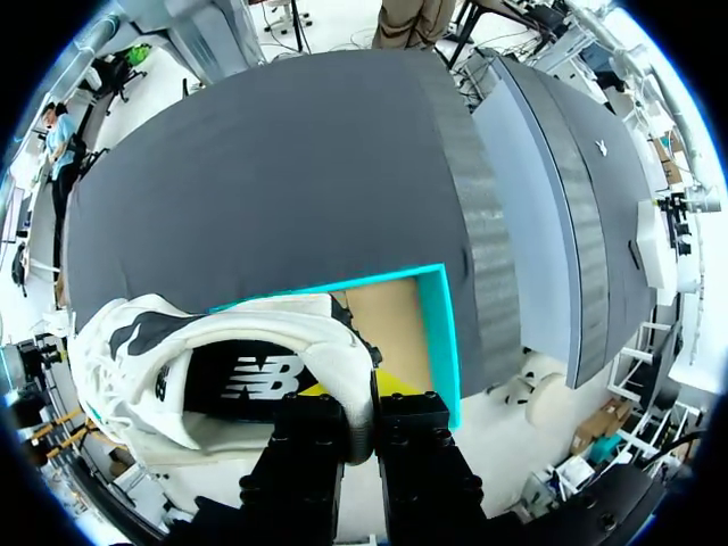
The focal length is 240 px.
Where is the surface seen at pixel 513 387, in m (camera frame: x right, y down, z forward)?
(1.032, 0.739, 1.281)

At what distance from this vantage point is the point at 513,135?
0.651 m

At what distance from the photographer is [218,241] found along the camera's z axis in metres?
0.454

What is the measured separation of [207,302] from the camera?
1.492ft

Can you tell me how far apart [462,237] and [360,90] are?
17.44 inches

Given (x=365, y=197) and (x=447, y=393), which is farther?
(x=365, y=197)

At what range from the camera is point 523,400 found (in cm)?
100.4

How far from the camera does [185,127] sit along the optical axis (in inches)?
17.10

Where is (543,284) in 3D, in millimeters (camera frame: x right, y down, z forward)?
(682, 23, 719)

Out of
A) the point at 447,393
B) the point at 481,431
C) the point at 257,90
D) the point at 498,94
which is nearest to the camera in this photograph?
the point at 447,393

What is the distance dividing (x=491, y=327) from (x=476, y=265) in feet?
0.500

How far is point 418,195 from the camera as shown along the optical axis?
48.0cm

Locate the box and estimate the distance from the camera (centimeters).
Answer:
(438,330), 40.1 centimeters

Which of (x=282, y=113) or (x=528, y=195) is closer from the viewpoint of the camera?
(x=282, y=113)

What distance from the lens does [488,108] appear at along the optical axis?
0.715 meters

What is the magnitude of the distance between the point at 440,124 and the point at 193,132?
64.9cm

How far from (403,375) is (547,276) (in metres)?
0.661

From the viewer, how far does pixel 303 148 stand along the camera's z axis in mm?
462
